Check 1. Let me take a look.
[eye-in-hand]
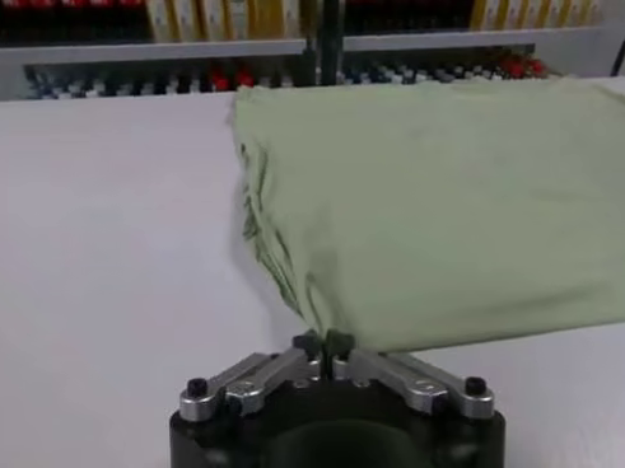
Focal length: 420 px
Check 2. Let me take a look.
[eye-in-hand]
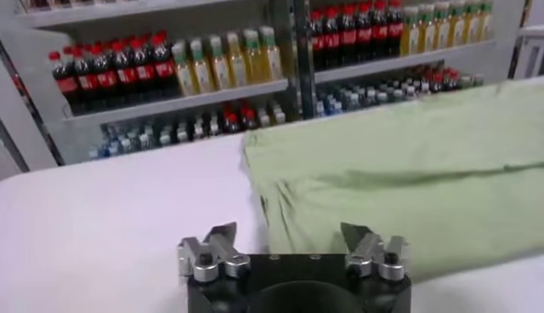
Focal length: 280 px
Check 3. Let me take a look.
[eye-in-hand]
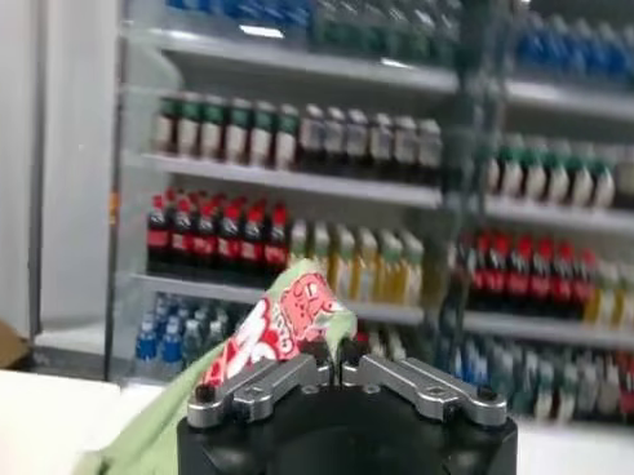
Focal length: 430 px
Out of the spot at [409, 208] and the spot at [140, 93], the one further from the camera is the spot at [409, 208].
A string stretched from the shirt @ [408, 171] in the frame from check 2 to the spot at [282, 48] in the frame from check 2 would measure 0.93 m.
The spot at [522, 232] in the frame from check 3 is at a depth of 1.59 m.
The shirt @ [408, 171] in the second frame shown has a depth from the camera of 0.32 m.
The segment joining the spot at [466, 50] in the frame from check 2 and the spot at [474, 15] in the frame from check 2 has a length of 0.14 m.
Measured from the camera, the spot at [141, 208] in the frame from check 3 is 1.32 m away.
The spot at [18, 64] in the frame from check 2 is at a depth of 1.03 m.
